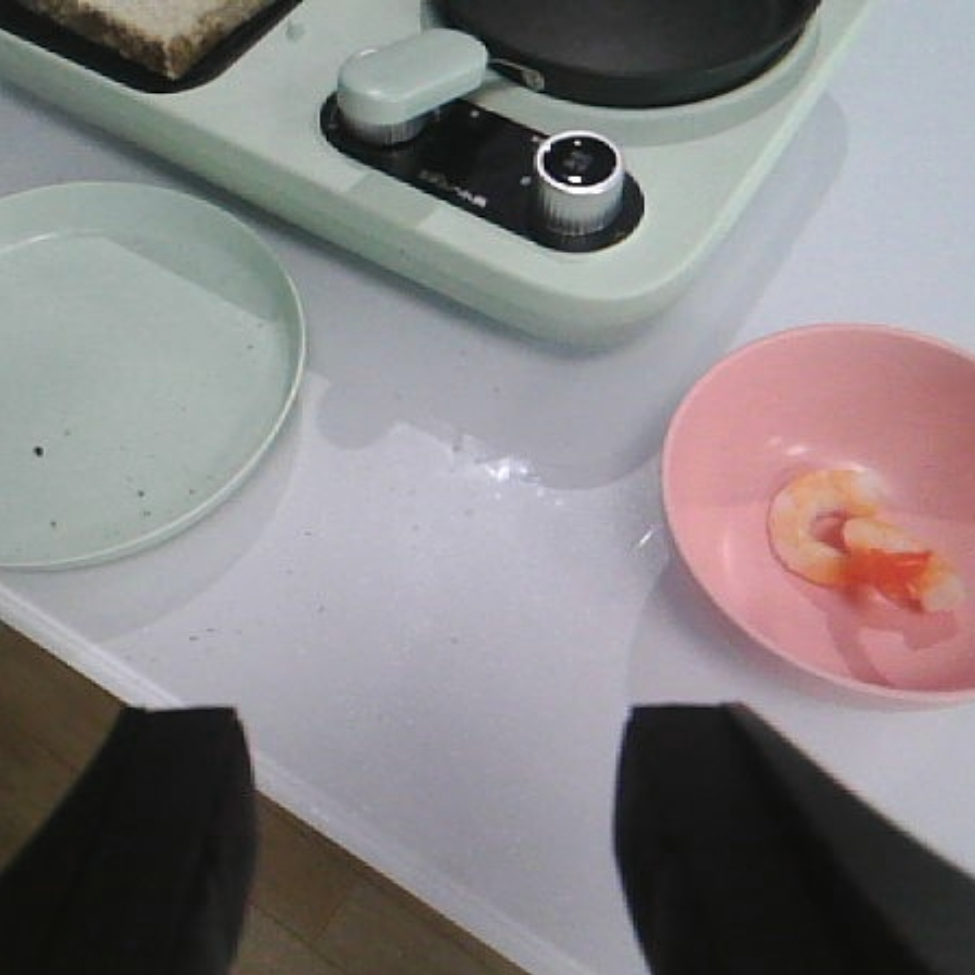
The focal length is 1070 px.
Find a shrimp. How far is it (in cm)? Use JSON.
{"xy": [823, 499], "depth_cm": 37.8}
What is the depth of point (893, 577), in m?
0.354
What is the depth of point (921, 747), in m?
0.351
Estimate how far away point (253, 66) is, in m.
0.442
